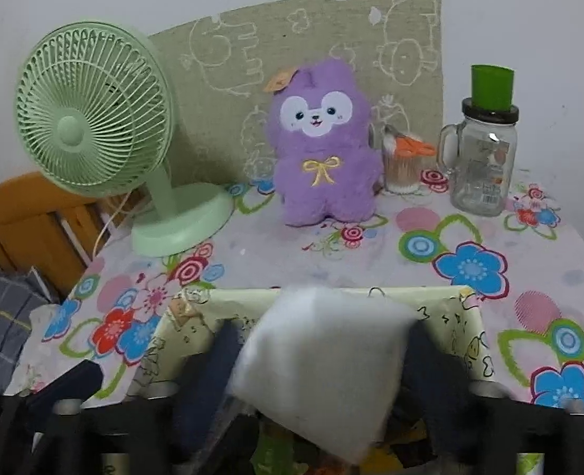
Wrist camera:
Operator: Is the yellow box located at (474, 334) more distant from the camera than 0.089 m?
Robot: yes
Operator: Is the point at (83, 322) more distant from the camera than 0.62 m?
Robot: no
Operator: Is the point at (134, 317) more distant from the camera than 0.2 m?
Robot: yes
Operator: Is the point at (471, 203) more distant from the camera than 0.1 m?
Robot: yes
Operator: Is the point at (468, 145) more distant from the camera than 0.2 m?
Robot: yes
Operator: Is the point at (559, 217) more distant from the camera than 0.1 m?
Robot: yes
